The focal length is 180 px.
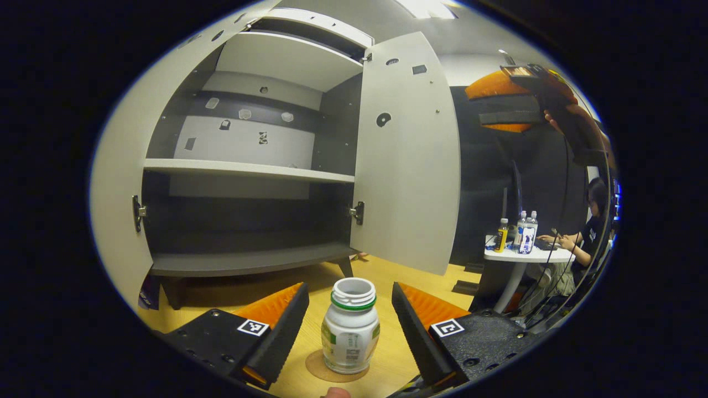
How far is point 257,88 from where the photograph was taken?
436 mm

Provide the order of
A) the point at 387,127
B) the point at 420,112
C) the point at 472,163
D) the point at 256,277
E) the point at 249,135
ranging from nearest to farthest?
the point at 420,112
the point at 387,127
the point at 256,277
the point at 249,135
the point at 472,163

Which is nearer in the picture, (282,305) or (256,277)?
(282,305)

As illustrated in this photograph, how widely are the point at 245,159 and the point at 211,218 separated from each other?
0.240 meters

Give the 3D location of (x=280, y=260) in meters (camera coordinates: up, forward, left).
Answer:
(-0.133, 0.315, 0.145)

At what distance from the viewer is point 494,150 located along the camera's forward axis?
0.903m

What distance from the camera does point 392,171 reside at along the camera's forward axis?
34.4 cm

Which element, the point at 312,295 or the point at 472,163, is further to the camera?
the point at 472,163

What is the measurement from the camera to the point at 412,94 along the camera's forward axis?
11.76 inches

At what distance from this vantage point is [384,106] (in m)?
0.358

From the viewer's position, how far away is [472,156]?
1.002 m

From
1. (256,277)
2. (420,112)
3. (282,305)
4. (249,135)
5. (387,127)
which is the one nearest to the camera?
(282,305)

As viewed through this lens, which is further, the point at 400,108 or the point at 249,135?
the point at 249,135

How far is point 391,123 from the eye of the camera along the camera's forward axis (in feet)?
1.128

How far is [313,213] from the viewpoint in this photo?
58.6 centimetres

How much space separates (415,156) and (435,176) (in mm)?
61

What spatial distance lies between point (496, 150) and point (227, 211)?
153.9 centimetres

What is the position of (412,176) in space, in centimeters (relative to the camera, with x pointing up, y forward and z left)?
(5.4, 31.1, -11.0)

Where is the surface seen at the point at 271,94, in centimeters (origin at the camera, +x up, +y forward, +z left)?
(44.3, 47.8, 29.3)

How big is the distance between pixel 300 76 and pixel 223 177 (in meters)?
0.493

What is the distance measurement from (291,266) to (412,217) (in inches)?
10.05

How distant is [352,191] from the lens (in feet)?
1.430

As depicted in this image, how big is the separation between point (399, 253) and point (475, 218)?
3.355ft
